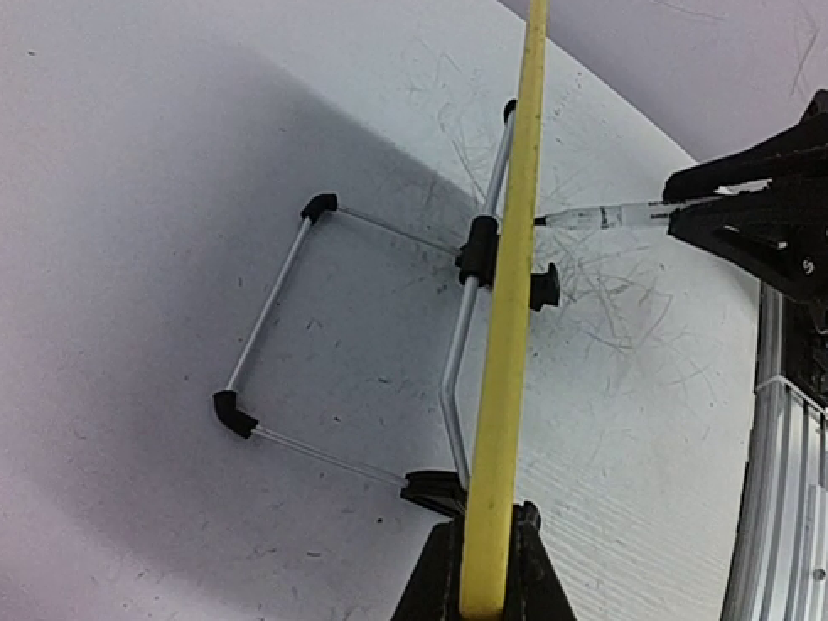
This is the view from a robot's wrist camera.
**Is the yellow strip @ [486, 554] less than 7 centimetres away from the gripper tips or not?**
yes

